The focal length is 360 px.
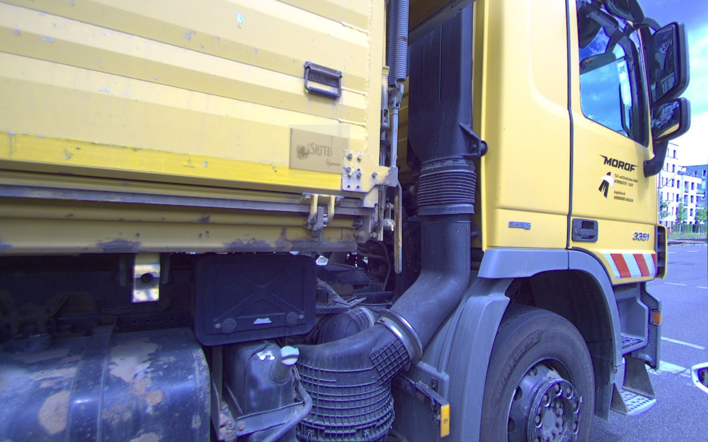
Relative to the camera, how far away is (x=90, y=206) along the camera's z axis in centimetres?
103

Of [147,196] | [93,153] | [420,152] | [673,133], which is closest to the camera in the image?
[93,153]

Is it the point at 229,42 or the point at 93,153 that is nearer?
the point at 229,42

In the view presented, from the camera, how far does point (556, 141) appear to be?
175cm

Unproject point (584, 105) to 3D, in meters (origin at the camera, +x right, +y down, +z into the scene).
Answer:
(1.22, -0.61, 1.95)

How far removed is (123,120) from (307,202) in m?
0.63

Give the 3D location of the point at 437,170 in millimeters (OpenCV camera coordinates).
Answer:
(381, -243, 1720)

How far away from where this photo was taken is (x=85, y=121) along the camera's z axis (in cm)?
108

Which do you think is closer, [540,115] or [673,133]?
[540,115]

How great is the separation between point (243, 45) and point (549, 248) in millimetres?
1619

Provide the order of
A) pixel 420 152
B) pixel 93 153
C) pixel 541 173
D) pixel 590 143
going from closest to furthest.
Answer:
pixel 93 153, pixel 541 173, pixel 420 152, pixel 590 143

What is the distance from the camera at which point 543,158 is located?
160 cm

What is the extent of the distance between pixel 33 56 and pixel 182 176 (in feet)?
1.58

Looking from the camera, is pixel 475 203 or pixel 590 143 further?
pixel 590 143

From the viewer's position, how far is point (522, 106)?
158 centimetres

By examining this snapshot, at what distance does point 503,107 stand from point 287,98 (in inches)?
38.4

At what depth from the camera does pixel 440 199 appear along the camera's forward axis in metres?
1.60

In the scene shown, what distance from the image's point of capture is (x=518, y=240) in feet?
5.22

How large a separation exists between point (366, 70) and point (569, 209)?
131 centimetres

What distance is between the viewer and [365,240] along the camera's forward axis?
2.76 metres

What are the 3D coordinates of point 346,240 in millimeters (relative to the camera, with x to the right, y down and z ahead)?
(-82, 129, 2955)

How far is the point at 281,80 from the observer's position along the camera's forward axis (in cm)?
113

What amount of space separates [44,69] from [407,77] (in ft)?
3.38
